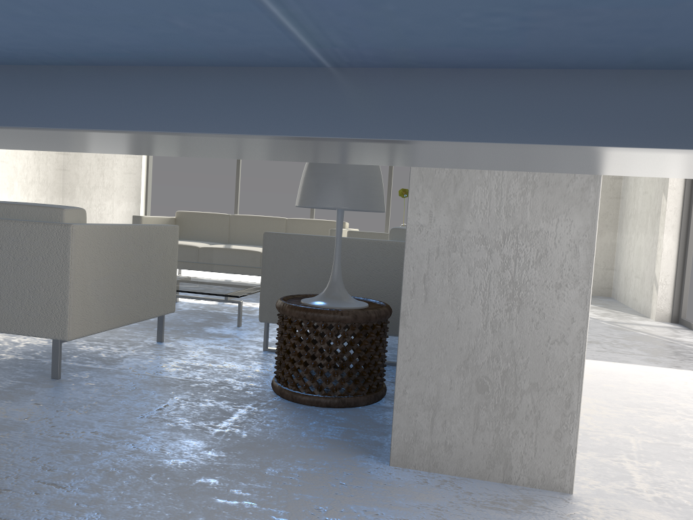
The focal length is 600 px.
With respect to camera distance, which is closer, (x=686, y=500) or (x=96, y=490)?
(x=96, y=490)

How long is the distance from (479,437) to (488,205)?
0.62 meters

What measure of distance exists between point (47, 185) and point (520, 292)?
7756 mm

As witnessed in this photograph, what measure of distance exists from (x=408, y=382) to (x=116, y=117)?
1.41m

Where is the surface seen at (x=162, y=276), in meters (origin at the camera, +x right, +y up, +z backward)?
(-0.88, -0.08, -2.86)

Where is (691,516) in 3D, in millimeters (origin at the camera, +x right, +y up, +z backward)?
(854, -633, -1483)

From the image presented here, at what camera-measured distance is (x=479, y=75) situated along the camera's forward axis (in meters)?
0.29

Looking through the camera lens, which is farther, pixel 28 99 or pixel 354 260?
pixel 354 260

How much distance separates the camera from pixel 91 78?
1.10 ft

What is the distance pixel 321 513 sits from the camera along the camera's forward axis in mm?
1379

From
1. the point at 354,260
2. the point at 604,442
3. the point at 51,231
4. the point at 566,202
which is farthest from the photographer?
the point at 354,260

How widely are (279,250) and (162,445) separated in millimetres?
1307

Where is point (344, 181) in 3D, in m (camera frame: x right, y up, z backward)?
(-0.01, 0.28, -2.15)

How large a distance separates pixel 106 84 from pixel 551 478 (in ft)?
5.12

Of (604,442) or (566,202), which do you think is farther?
(604,442)

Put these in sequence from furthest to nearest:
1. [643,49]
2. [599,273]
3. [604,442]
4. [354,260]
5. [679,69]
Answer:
[599,273] → [354,260] → [604,442] → [679,69] → [643,49]

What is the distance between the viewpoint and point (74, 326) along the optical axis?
226 centimetres

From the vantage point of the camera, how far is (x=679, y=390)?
107 inches

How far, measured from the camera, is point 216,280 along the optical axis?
13.8ft

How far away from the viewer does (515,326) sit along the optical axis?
1576 millimetres

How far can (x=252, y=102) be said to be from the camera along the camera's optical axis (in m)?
0.32

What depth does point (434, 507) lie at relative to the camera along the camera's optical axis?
1444mm

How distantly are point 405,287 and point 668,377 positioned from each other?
79.4 inches
